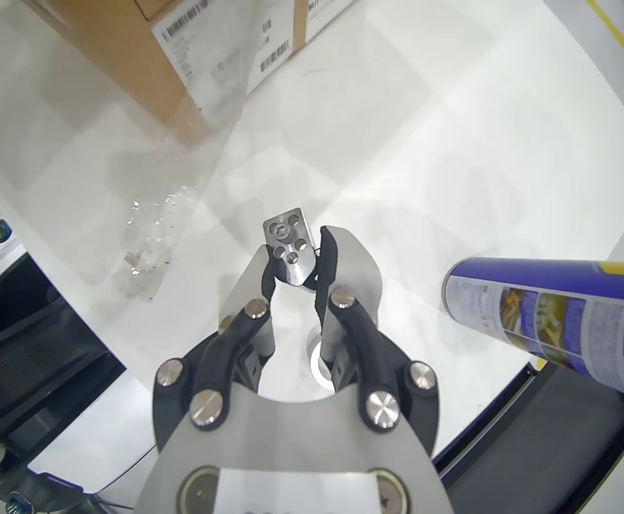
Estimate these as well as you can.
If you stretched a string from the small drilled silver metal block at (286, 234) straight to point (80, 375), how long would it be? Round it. 0.65m
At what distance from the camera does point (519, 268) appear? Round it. 0.15m
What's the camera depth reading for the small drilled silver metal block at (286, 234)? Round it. 0.12m
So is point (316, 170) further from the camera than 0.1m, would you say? yes
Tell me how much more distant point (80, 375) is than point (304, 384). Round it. 0.27m
